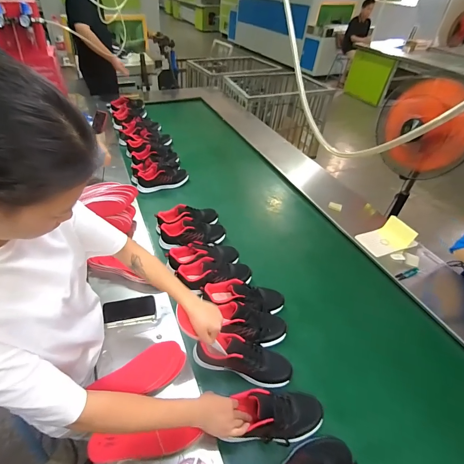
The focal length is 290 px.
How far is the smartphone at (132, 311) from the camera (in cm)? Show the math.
Edge pixels: (102, 313), (156, 307)
Real size parallel to the image plane ≈ 17.0 cm
Size in the image = √((156 − 102)² + (313 − 307)²) = 54 px
Depth = focal length × real size / size in the image = 290 × 17.0 / 54 = 91.3 cm
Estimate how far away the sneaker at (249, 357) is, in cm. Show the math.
Edge pixels: (196, 343), (292, 376)
Real size parallel to the image plane ≈ 26.8 cm
Size in the image = √((292 − 196)² + (376 − 343)²) = 102 px
Depth = focal length × real size / size in the image = 290 × 26.8 / 102 = 76.2 cm
